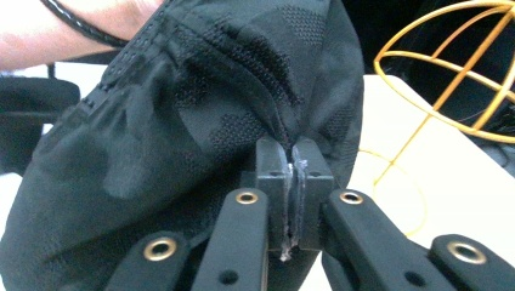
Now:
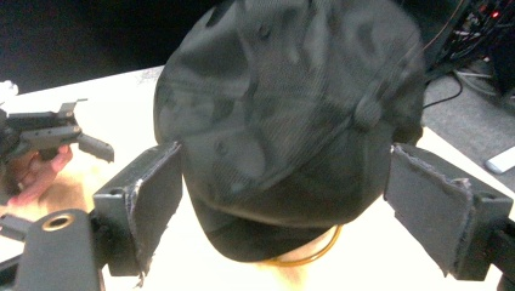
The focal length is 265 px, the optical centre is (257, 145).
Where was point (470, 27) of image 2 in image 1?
out of view
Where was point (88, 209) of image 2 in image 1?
hidden
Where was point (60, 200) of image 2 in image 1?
hidden
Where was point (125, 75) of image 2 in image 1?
hidden
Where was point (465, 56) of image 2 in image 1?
out of view
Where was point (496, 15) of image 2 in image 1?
out of view
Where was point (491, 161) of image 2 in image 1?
out of view
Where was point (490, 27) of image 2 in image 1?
out of view
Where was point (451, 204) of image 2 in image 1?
on the gripper
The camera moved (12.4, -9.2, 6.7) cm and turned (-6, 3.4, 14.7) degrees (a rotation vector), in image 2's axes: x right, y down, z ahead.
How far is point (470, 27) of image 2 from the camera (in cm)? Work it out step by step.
Match in image 1: out of view, so can't triangulate
Depth ~ 138.5 cm
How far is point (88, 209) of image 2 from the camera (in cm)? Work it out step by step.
Match in image 1: hidden, so can't triangulate
Depth ~ 32.0 cm
